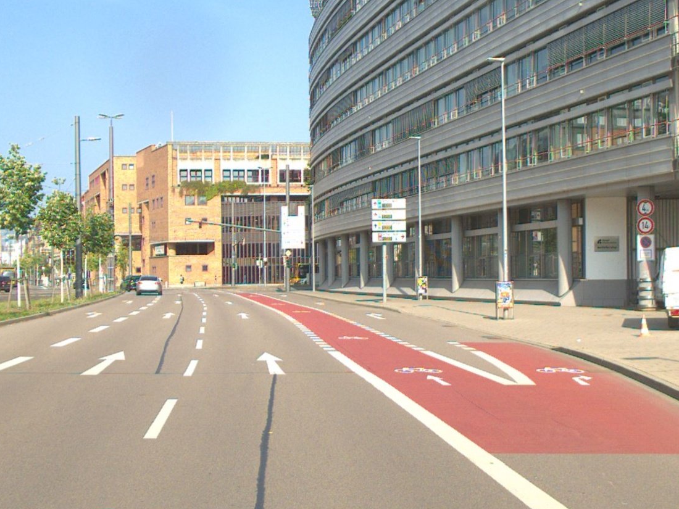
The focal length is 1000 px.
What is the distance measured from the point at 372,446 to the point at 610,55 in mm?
30628

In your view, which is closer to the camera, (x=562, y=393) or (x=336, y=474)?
(x=336, y=474)

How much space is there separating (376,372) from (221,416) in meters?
5.74

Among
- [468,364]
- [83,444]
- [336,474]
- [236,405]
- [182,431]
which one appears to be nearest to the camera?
[336,474]

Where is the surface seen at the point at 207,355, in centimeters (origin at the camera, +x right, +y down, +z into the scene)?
(-263, 191, 1979)

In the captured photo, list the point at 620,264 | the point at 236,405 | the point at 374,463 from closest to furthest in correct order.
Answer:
1. the point at 374,463
2. the point at 236,405
3. the point at 620,264

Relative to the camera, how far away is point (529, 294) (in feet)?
146

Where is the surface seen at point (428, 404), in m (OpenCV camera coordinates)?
(1.08, 1.74, 12.12)

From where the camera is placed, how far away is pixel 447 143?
5254 cm

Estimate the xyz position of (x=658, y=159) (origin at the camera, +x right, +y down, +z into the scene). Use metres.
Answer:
(10.85, -3.08, 33.94)

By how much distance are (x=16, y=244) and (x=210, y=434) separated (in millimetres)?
31383

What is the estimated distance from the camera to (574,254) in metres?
42.3

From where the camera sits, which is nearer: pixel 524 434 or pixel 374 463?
pixel 374 463

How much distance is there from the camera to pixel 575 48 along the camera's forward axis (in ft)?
130

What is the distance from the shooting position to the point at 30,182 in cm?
3856

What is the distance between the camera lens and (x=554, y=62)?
136ft

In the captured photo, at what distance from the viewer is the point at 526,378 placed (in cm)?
1538

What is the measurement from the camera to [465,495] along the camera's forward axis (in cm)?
704

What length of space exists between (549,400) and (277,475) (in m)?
5.94

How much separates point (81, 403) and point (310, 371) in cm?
533

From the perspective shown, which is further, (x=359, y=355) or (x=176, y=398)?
(x=359, y=355)

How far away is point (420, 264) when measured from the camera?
184 feet

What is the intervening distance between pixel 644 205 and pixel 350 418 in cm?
2766
